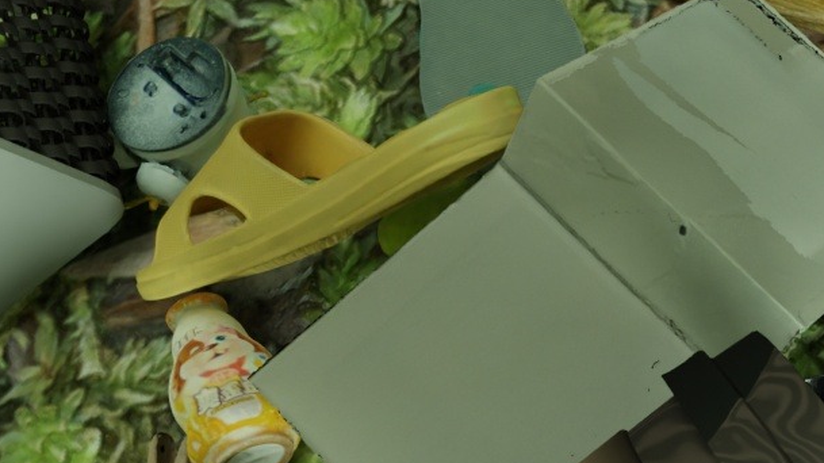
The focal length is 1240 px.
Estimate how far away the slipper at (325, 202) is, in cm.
66.0
